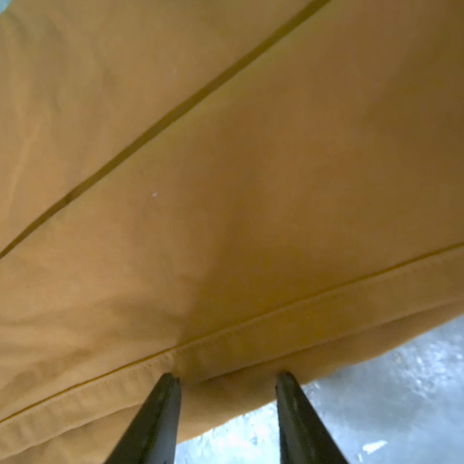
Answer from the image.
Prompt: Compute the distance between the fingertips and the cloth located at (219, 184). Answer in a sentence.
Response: The distance from the fingertips to the cloth located at (219, 184) is 2.7 inches.

